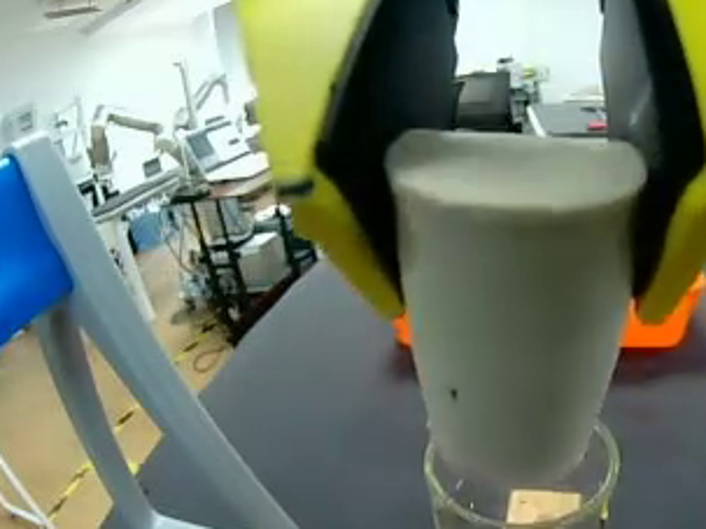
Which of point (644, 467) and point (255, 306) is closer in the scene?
point (644, 467)

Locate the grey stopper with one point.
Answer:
[513, 308]

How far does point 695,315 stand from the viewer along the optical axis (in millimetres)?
400

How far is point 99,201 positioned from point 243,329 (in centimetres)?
301.0

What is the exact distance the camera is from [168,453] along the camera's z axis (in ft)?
1.319

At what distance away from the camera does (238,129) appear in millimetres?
2376

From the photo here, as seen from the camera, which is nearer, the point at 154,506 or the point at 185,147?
the point at 154,506

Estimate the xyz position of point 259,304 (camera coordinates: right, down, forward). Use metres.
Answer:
(-0.476, 0.182, 2.490)

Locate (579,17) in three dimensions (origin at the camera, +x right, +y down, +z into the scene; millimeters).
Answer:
(1994, -2619, 4192)

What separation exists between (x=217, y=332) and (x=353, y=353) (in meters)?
2.159

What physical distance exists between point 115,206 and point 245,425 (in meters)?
2.939

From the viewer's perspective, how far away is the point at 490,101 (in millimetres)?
3027

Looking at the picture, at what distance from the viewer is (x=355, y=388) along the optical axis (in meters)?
0.420

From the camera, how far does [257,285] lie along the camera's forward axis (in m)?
2.618

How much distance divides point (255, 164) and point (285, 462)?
6.367 ft

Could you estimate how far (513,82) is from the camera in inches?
140.71

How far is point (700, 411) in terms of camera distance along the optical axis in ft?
0.933

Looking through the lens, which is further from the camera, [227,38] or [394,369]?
[227,38]
